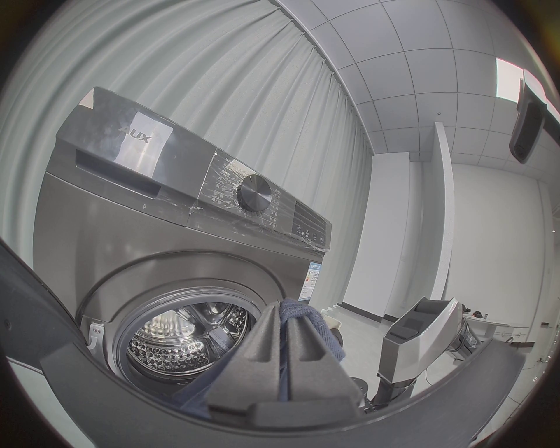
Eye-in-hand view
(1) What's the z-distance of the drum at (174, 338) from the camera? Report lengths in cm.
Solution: 38.0 cm.
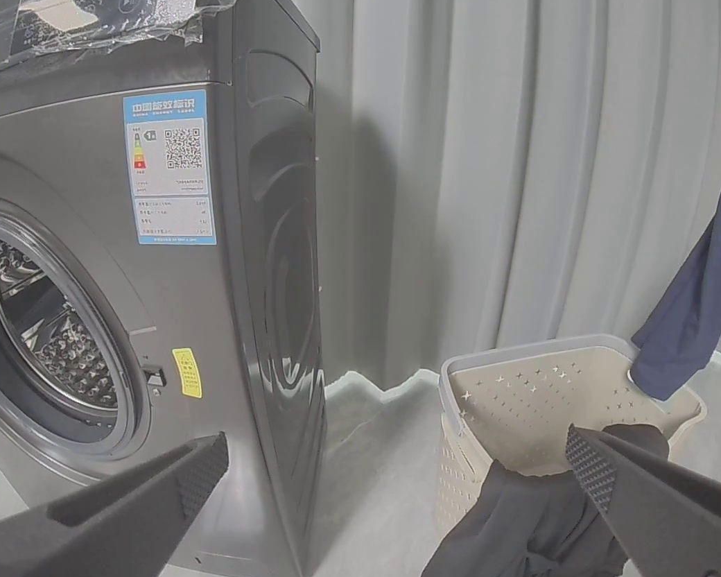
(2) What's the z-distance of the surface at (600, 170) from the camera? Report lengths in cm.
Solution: 76.2 cm.
